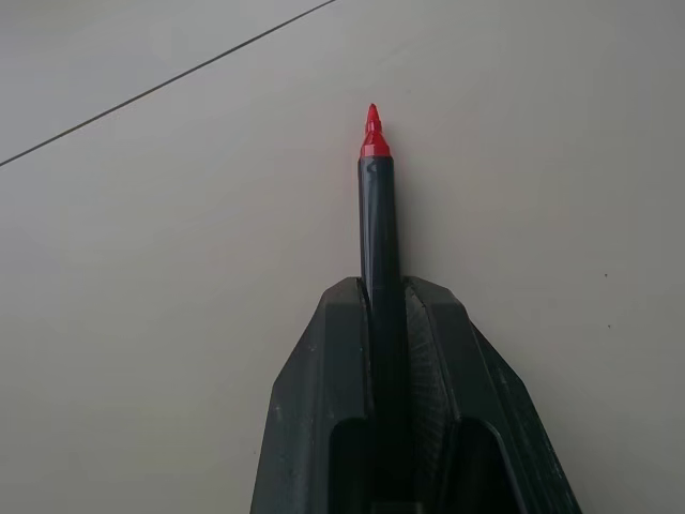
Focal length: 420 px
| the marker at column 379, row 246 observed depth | 0.098 m. |
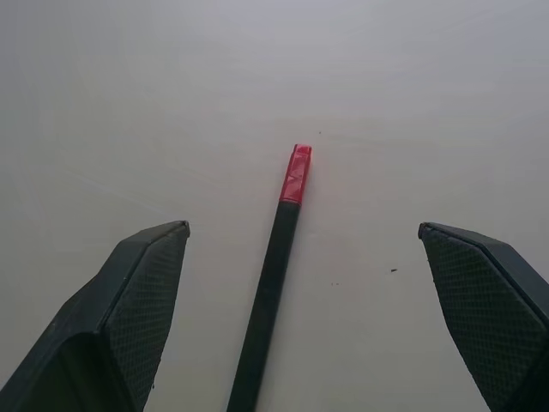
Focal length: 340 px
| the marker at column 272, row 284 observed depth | 0.145 m. |
